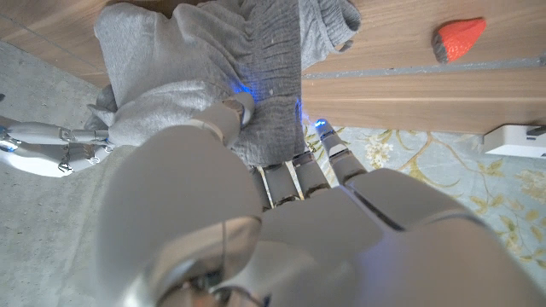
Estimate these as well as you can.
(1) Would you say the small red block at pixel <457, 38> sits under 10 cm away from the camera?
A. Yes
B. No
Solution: B. No
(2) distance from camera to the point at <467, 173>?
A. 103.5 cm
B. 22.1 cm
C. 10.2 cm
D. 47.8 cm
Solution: D. 47.8 cm
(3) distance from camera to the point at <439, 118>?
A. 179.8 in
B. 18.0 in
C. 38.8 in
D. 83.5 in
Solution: B. 18.0 in
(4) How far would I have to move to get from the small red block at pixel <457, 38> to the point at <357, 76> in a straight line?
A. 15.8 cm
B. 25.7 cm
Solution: A. 15.8 cm
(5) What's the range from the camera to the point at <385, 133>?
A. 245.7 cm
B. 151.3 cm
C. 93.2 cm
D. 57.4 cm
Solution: D. 57.4 cm
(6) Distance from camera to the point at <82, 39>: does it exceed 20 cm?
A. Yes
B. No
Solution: A. Yes
